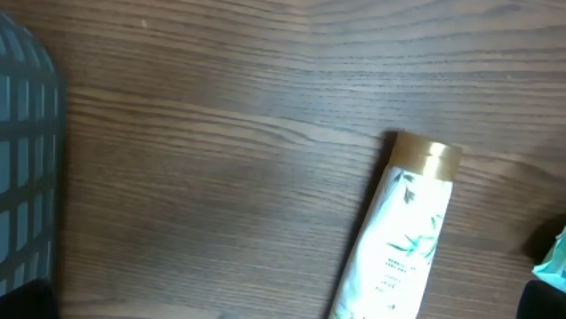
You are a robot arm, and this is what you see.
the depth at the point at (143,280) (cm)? Approximately 34.5 centimeters.
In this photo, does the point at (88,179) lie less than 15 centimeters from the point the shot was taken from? No.
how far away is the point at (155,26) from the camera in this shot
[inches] Depth: 12.8 inches.
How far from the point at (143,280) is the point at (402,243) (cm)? The distance is about 20.3 centimeters.
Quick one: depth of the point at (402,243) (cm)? 31.5 centimeters, roughly.
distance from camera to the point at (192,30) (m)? About 0.328 meters from the camera.
